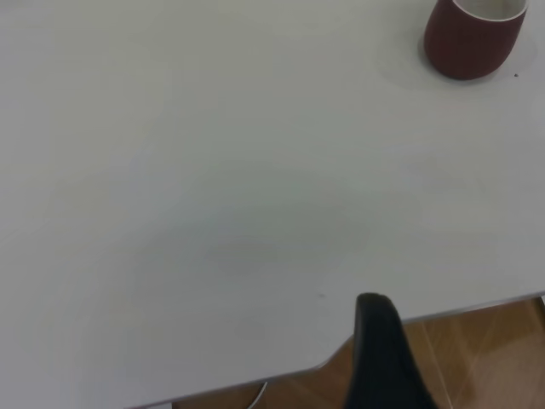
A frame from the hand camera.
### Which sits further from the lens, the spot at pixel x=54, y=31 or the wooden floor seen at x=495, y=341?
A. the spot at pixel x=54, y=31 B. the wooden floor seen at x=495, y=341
B

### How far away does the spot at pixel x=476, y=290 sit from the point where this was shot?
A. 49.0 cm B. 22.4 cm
A

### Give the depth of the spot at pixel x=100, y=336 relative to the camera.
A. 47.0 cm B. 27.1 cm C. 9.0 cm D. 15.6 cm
A

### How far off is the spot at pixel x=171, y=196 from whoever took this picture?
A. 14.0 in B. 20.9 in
B

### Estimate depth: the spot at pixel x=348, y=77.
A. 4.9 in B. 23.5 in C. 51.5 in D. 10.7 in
B

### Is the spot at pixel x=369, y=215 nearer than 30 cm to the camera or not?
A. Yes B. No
B

